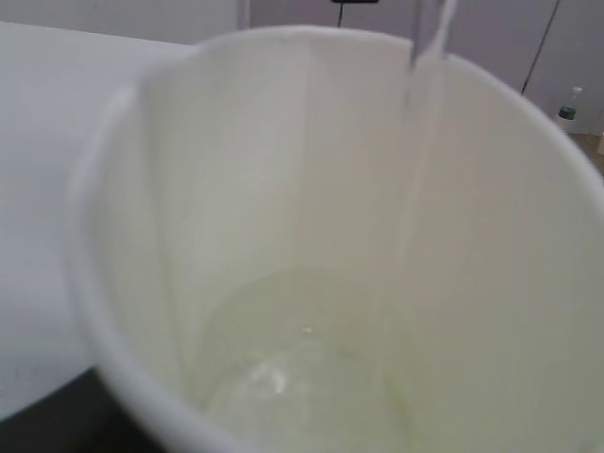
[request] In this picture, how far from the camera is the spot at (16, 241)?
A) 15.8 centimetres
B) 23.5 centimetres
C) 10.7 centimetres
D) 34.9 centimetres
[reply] B) 23.5 centimetres
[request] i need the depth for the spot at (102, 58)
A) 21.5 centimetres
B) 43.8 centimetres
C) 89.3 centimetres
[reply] B) 43.8 centimetres
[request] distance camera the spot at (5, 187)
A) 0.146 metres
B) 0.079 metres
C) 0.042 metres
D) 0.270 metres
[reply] D) 0.270 metres
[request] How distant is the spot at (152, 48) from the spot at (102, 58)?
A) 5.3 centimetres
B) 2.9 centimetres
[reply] A) 5.3 centimetres
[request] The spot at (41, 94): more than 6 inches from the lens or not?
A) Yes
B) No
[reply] A) Yes
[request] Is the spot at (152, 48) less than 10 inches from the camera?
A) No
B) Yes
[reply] A) No
